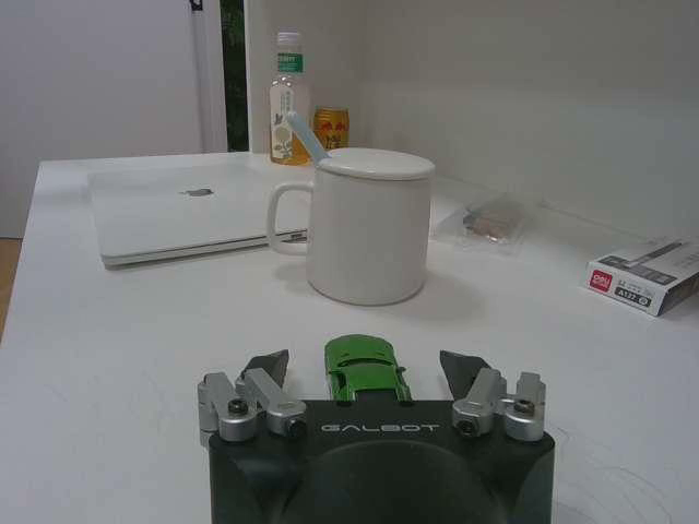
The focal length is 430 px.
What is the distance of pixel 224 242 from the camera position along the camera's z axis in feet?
1.219

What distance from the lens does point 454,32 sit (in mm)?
646

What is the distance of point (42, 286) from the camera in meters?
0.303

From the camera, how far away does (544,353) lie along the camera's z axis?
0.862 feet

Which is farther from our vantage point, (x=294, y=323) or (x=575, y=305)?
(x=575, y=305)

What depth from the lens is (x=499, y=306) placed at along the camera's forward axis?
0.315m

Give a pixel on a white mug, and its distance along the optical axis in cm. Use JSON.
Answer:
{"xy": [366, 224], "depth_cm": 28.1}

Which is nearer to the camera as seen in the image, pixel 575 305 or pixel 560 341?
pixel 560 341

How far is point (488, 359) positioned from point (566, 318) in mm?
89

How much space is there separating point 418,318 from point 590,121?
374 millimetres

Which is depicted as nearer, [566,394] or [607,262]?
[566,394]

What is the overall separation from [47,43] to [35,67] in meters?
0.114

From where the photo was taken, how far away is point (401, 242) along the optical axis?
291mm

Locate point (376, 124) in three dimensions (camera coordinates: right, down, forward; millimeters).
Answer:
(66, -284, 858)

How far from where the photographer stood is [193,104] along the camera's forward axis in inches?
78.45

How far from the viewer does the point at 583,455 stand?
0.190 meters

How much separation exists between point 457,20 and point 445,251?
0.430 meters

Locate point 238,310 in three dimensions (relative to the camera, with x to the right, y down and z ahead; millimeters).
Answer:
(-70, 30, 287)

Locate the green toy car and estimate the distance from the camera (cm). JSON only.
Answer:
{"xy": [366, 370], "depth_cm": 19.8}
